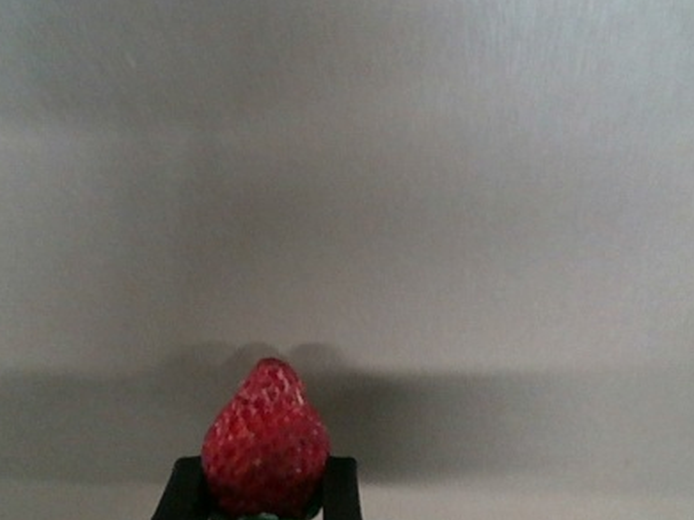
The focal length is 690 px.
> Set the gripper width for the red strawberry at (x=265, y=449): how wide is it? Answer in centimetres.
I'd say 2.6 centimetres.
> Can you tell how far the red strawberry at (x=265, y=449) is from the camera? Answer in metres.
Maybe 0.148 metres.
